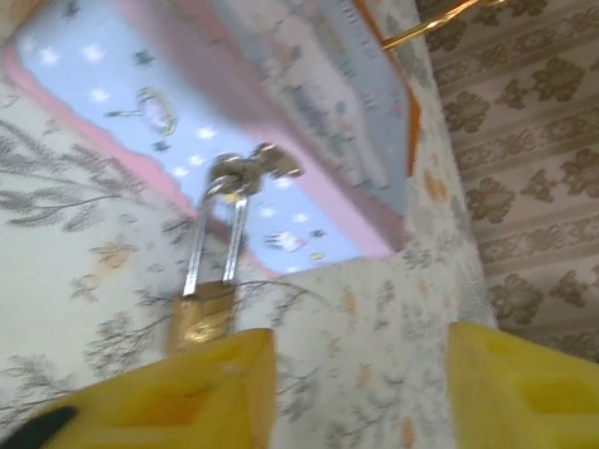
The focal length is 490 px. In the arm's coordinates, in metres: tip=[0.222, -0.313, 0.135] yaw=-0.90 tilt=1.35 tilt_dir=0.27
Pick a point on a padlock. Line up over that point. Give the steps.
Padlock: at (203, 308)
Going straight down, the gripper lands at: (3, 418)
Error right in the image ≈ 0.046 m
Error up in the image ≈ 0.045 m
Image right, in the arm's axes = (cos(yaw), sin(yaw)) = (cos(-0.90), sin(-0.90)) = (0.622, -0.783)
Image up, in the arm's axes = (-sin(yaw), cos(yaw)) = (0.783, 0.622)
Move = error right · image right + error up · image up = 0.046 · (0.622, -0.783) + 0.045 · (0.783, 0.622) = (0.064, -0.008) m
Target = tip + move = (0.222, -0.313) + (0.064, -0.008) = (0.286, -0.321) m
Distance to move = √(0.064² + (-0.008)²) = 0.064 m
Lined up before the move (within 0.02 m)? 0.064 ≥ 0.02, so no
